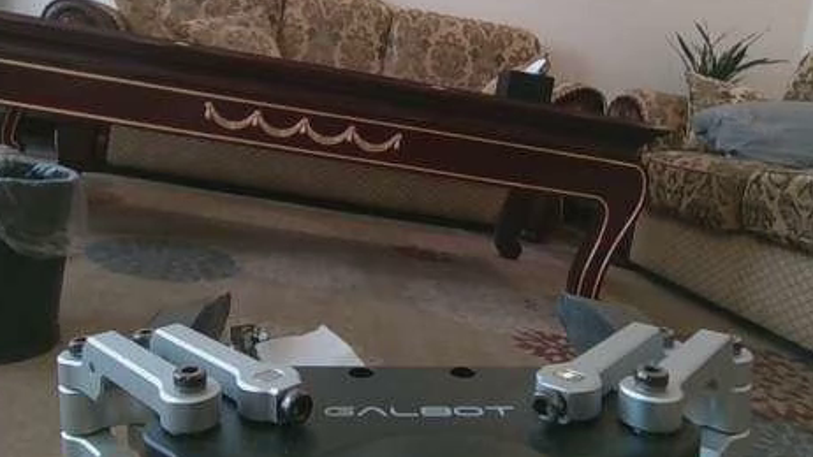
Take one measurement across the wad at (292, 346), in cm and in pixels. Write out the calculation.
True size ≈ 13.9 cm
Edges: (259, 346), (349, 346)
Size in the image = 349 - 259 = 90 px
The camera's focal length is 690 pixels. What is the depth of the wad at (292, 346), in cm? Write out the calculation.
Depth = focal length * true size / size in the image = 690 * 13.9 / 90 = 106.6 cm
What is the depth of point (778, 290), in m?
1.732
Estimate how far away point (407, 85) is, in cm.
153.2
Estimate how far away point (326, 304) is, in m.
1.489
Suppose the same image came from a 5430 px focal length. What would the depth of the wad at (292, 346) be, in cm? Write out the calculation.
Depth = focal length * true size / size in the image = 5430 * 13.9 / 90 = 838.6 cm
